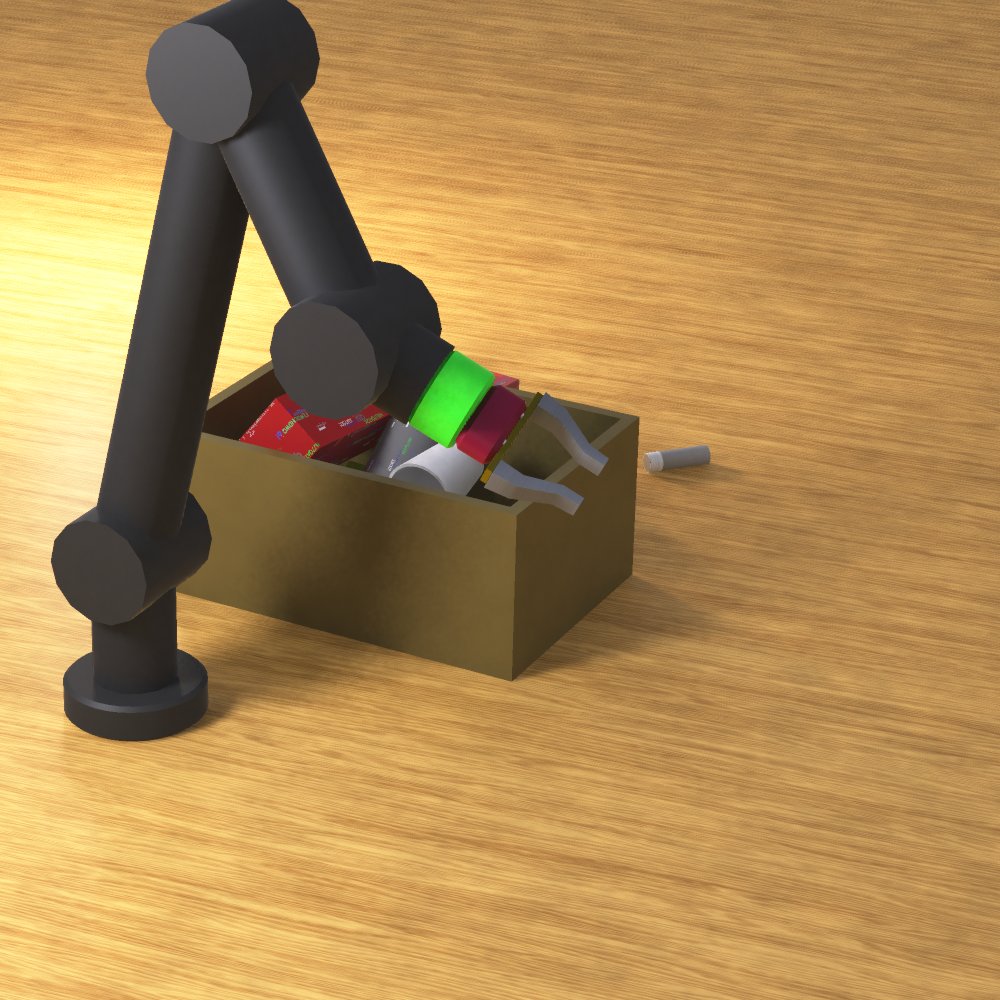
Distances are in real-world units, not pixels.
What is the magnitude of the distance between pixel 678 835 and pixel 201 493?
62.0 centimetres

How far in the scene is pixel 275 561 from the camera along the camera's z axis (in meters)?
2.99

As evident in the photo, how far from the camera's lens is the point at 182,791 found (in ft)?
8.90

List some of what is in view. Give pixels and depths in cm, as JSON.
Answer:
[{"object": "battery", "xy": [676, 458], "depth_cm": 334.0}]

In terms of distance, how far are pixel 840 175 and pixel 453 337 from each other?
31.47 inches

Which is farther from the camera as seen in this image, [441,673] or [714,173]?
[714,173]

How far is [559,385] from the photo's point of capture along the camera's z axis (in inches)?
139.89

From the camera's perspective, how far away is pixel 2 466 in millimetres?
3317

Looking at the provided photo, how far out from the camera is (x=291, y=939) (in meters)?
2.51

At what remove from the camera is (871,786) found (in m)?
2.75

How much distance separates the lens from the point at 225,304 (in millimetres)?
2635

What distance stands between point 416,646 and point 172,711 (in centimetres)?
26.9

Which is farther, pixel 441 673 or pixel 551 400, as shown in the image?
pixel 441 673

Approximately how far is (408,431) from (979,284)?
1.08 meters

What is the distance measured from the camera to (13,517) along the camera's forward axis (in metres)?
3.20

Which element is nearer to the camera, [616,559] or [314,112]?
[616,559]

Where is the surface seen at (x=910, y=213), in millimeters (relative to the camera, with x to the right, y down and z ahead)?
(535, -374, 4107)

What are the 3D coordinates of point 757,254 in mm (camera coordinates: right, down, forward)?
(323, -308, 3954)
